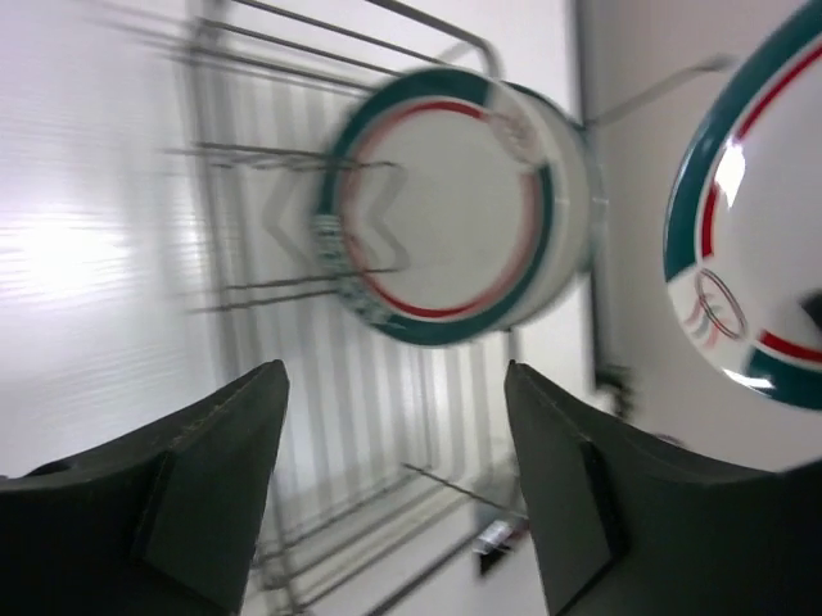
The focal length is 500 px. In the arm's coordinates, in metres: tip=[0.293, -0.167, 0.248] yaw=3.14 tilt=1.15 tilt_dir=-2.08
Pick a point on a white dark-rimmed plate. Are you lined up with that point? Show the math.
White dark-rimmed plate: at (743, 227)
Spot straight below the gripper: (118, 354)
Error right in the picture: about 0.178 m
Error up in the picture: about 0.060 m
Picture right, in the arm's axes = (cos(yaw), sin(yaw)) = (cos(3.14), sin(3.14)) = (-1.000, 0.002)
Picture up, in the arm's axes = (-sin(yaw), cos(yaw)) = (-0.002, -1.000)
Move = error right * picture right + error up * picture up = 0.178 * (-1.000, 0.002) + 0.060 * (-0.002, -1.000) = (-0.178, -0.060) m
Goal = tip + move = (0.293, -0.167) + (-0.178, -0.060) = (0.115, -0.227) m
Distance to move = sqrt((-0.178)^2 + (-0.060)^2) = 0.188 m
Lined up (within 0.02 m)? 0.188 >= 0.02, so no
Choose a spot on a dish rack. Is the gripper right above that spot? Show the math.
Dish rack: at (392, 435)
Spot straight below the gripper: (118, 354)
Error right in the picture: about 0.239 m
Error up in the picture: about -0.087 m
Picture right, in the arm's axes = (cos(yaw), sin(yaw)) = (cos(3.14), sin(3.14)) = (-1.000, 0.002)
Picture up, in the arm's axes = (-sin(yaw), cos(yaw)) = (-0.002, -1.000)
Move = error right * picture right + error up * picture up = 0.239 * (-1.000, 0.002) + (-0.087) * (-0.002, -1.000) = (-0.239, 0.087) m
Goal = tip + move = (0.293, -0.167) + (-0.239, 0.087) = (0.054, -0.080) m
Distance to move = sqrt((-0.239)^2 + 0.087^2) = 0.254 m
Lined up (within 0.02 m)? 0.254 >= 0.02, so no
